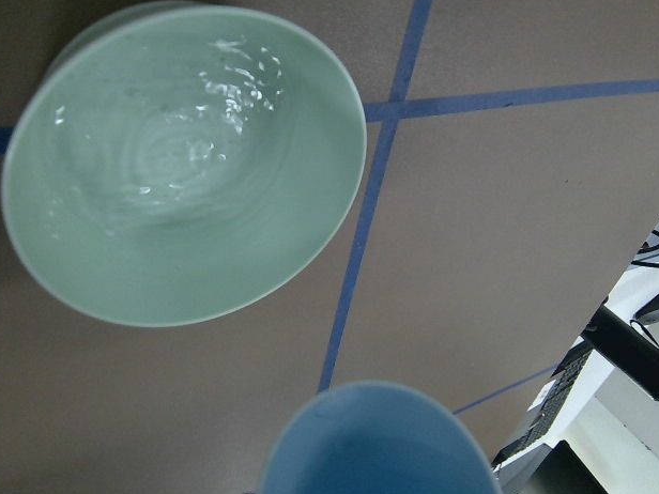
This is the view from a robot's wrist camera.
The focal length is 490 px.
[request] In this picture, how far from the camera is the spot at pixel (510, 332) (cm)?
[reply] 44.5
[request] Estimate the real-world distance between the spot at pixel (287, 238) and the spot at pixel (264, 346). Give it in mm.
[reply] 104
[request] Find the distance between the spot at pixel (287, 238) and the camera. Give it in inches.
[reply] 7.9
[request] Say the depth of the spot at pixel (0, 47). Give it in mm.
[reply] 144
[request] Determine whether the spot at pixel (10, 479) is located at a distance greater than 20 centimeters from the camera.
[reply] yep
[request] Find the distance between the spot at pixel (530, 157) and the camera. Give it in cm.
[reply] 31.6
